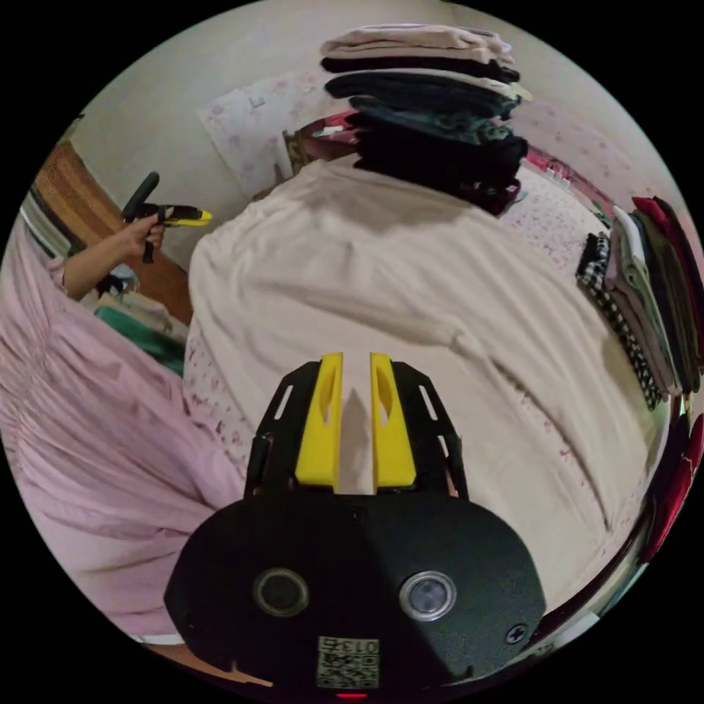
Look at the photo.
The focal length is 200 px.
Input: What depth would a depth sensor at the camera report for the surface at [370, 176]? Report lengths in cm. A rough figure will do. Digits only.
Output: 38
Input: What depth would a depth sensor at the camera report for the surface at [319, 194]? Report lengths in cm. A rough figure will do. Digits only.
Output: 41
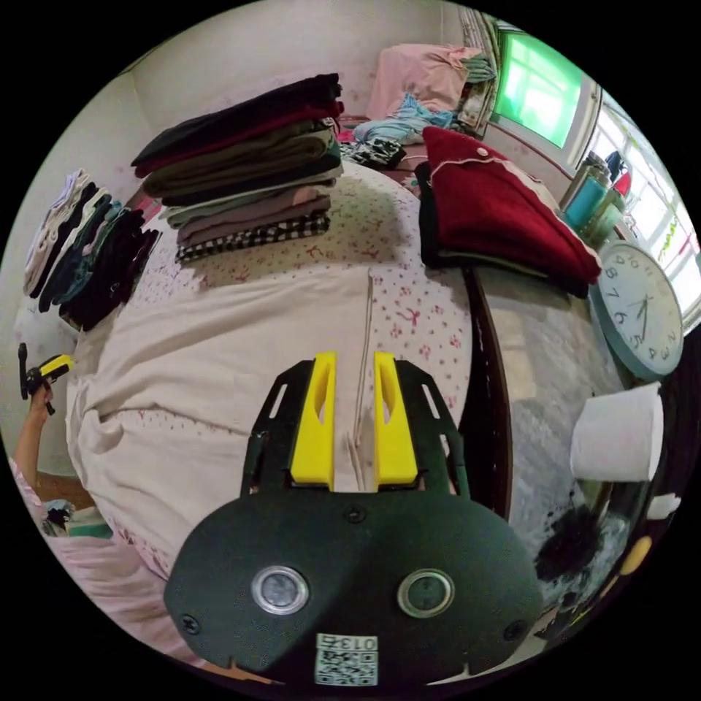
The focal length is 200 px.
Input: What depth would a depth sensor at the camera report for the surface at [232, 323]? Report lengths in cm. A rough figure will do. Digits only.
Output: 30
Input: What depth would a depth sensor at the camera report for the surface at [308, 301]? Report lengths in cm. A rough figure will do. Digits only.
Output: 30
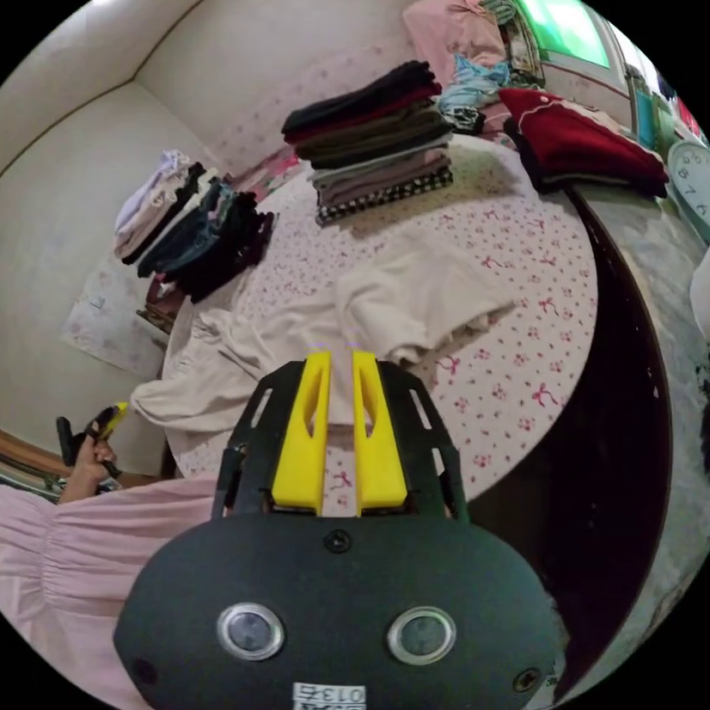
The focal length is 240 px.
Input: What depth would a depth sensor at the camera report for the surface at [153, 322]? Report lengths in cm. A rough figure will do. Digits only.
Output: 150
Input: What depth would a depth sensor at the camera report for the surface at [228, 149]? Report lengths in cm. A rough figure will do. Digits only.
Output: 199
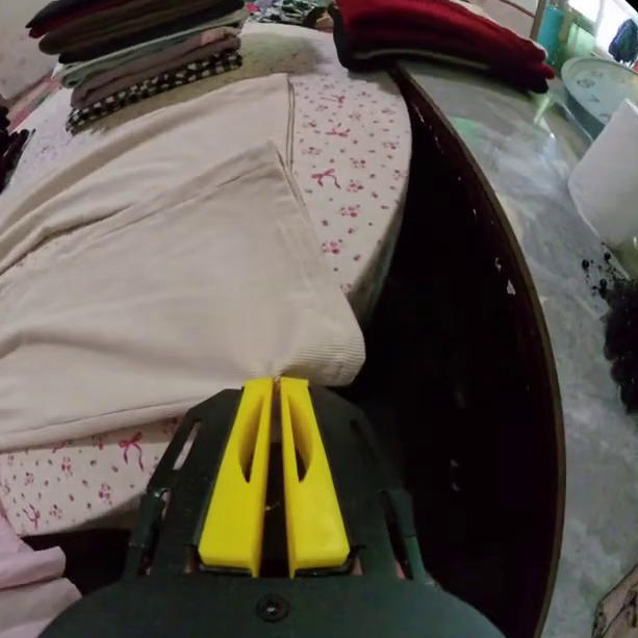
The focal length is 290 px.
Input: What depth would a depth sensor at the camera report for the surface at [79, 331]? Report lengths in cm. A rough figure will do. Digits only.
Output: 24
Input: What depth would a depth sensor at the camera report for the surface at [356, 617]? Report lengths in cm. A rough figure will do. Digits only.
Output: 3
